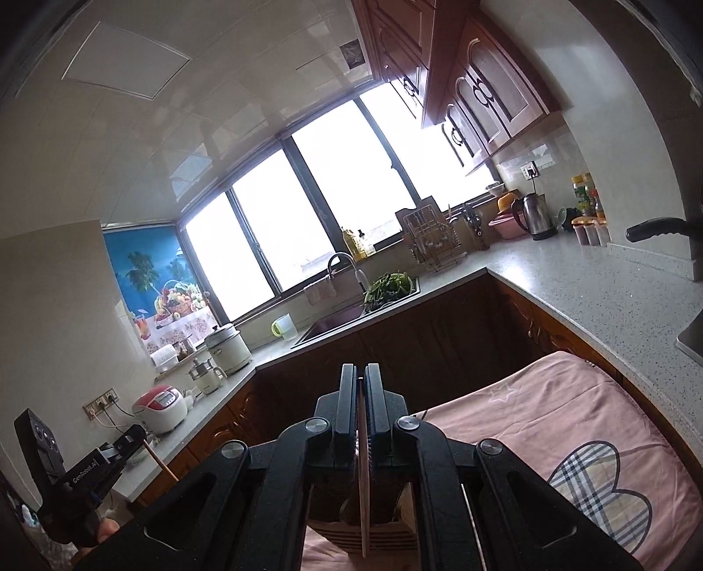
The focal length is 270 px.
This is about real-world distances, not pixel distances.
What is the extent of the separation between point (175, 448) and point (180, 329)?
1278 millimetres

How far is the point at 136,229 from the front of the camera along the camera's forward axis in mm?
1670

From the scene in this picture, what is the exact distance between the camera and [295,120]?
5.791 feet

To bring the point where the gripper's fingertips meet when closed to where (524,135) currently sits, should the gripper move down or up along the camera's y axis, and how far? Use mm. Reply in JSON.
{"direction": "up", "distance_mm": 723}

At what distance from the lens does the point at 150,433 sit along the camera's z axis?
0.98m

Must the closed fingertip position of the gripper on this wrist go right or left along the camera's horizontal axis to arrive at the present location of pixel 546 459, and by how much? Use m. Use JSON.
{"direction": "right", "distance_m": 0.274}

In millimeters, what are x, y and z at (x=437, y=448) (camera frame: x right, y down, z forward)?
(23, 42, 67)

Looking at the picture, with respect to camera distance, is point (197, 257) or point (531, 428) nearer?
point (531, 428)

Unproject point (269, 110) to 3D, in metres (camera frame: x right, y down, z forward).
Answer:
(-0.608, -1.310, 1.451)

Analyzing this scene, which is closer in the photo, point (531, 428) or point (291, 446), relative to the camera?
point (291, 446)

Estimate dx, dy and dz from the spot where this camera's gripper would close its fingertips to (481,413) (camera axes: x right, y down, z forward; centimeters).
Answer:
(23.7, 18.0, 32.2)

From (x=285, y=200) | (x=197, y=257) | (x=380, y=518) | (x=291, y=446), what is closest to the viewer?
(x=291, y=446)

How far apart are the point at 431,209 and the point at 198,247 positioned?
211.2 cm

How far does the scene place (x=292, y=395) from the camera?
1546mm

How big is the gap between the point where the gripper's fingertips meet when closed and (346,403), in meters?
0.04

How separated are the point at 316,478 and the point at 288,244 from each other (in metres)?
2.18

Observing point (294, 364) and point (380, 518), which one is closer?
point (380, 518)

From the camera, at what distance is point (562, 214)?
3.079 feet

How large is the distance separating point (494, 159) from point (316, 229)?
1.45m

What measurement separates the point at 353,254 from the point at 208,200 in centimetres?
147.9

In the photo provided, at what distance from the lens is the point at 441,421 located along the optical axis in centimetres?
49.2

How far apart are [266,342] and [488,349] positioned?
1.69m

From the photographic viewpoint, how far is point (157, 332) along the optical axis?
1.62m

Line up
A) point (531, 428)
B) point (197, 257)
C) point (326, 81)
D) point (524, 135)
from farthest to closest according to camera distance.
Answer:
point (197, 257)
point (326, 81)
point (524, 135)
point (531, 428)

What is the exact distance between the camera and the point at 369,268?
5.901ft

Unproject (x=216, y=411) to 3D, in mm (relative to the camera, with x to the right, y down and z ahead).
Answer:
(-706, 551, 1143)

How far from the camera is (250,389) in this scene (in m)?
1.44
